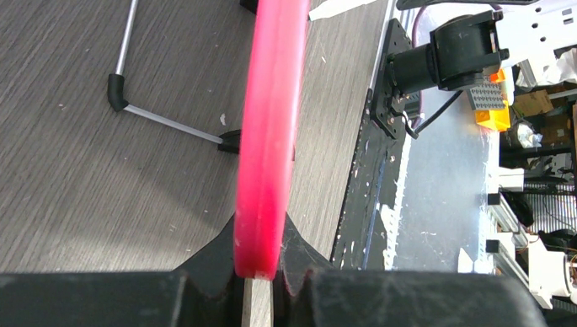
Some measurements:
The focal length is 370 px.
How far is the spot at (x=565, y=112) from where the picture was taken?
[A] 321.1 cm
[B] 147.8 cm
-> A
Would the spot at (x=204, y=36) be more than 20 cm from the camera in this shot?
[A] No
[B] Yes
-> B
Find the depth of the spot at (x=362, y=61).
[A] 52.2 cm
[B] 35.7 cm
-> A
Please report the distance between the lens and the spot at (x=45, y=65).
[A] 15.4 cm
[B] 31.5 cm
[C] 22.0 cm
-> C
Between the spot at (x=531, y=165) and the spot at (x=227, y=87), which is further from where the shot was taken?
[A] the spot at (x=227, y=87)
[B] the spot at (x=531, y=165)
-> B
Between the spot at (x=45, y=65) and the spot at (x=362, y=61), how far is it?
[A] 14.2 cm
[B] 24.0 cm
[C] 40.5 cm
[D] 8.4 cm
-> C
